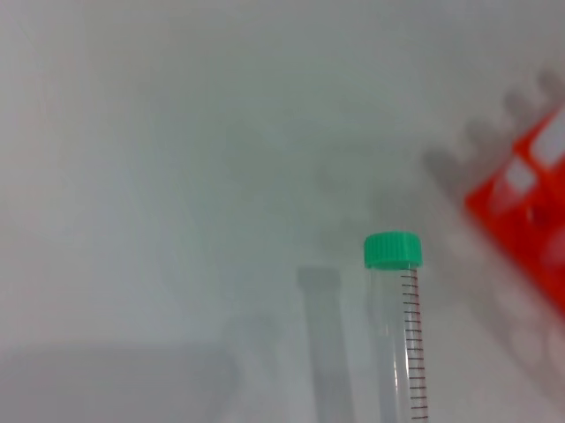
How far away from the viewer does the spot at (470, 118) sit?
12.9 in.
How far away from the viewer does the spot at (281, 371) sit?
9.2 in.
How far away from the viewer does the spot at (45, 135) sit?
10.5 in.
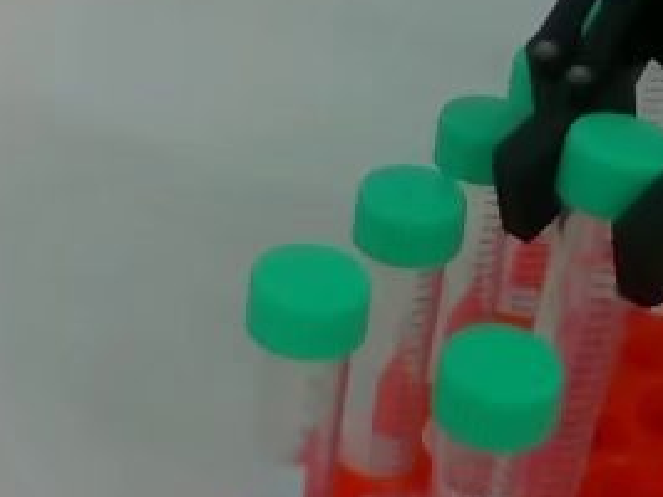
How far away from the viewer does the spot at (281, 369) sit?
10.1 in.
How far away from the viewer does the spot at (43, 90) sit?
21.5 in.
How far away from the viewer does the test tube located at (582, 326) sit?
11.0 in.
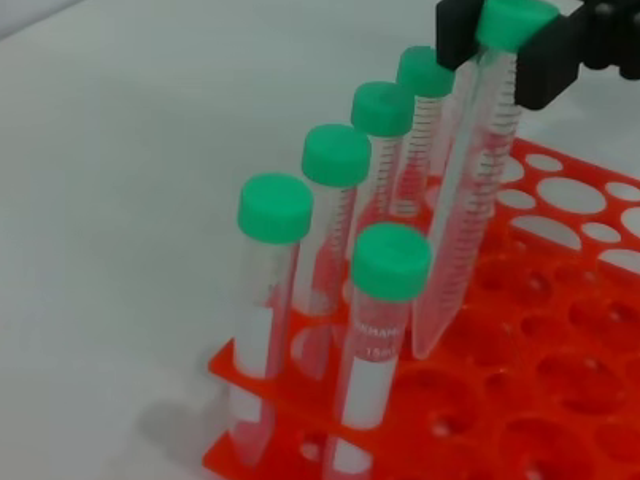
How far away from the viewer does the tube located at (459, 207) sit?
12.2 in.
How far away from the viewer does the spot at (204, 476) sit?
13.1 in.
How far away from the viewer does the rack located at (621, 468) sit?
11.5 in.
